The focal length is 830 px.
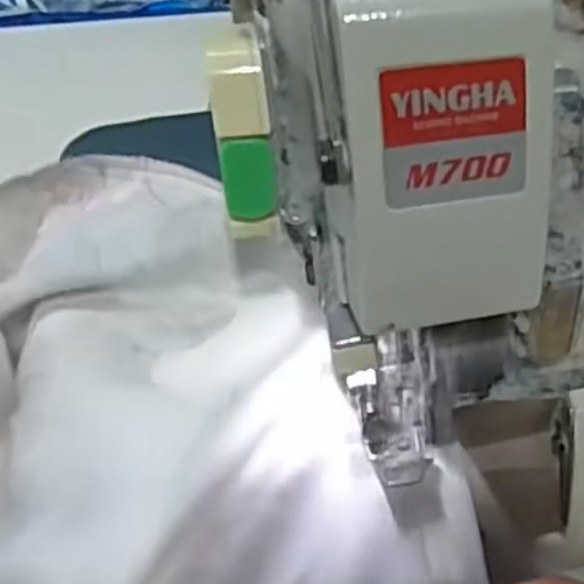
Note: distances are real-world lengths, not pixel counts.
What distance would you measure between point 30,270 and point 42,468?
0.074 meters

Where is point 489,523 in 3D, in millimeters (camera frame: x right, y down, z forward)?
(67, 78, 275)

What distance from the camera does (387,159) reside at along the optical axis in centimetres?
17.8

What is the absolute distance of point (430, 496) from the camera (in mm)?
243

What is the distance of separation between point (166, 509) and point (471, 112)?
135mm

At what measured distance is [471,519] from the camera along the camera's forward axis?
238mm

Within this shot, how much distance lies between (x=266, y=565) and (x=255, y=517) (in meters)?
0.013

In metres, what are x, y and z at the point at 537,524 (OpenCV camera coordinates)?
(0.086, 0.082, 0.284)

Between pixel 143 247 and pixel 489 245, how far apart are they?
0.451ft

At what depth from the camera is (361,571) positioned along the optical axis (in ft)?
0.765

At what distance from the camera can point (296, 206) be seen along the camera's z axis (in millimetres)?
226

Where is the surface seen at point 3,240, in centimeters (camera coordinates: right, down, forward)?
(-10.9, -2.1, 35.1)

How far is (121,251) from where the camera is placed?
0.960ft

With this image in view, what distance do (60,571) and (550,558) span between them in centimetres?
16.4

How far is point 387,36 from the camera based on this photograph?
16.6 centimetres

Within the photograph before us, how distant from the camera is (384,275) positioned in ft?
0.643

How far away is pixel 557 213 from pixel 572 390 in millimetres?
82

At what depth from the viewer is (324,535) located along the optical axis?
240mm
